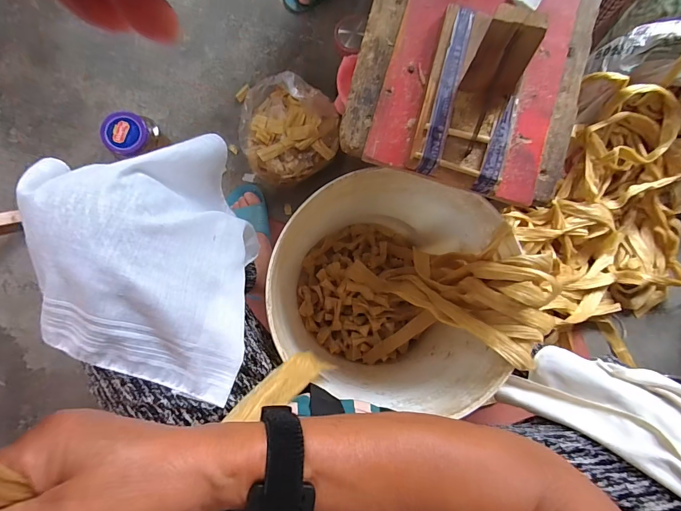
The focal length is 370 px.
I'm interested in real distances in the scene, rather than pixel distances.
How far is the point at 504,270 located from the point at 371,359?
1.055ft

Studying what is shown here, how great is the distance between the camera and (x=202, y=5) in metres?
0.80

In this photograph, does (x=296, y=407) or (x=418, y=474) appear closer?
(x=418, y=474)

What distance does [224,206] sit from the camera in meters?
0.59

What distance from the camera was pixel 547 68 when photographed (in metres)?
0.37

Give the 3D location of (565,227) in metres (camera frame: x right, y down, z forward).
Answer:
(0.453, -0.057, 0.754)

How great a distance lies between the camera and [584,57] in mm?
382

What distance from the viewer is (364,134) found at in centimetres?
36.3

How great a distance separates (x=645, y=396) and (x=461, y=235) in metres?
0.28

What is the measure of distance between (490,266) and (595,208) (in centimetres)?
45.6

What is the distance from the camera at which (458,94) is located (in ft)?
1.11

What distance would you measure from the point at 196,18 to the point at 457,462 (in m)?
0.95

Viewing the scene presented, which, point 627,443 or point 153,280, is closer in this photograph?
point 153,280

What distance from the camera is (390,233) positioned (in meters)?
0.75

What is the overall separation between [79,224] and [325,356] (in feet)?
1.43

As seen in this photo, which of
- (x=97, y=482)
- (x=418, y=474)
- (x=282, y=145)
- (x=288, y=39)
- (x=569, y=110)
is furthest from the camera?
(x=288, y=39)

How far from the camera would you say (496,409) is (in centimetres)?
77.9

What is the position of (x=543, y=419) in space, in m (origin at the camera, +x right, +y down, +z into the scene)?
(0.255, 0.207, 0.477)

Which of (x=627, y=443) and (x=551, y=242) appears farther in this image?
(x=551, y=242)

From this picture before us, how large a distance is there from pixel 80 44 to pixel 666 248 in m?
1.30

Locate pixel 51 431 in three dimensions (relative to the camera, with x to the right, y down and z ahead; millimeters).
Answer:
(-138, 83, 178)

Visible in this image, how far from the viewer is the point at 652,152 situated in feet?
2.40

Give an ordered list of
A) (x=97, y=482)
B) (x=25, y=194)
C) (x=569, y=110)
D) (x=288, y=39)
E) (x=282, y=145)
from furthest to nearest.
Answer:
1. (x=288, y=39)
2. (x=282, y=145)
3. (x=569, y=110)
4. (x=25, y=194)
5. (x=97, y=482)
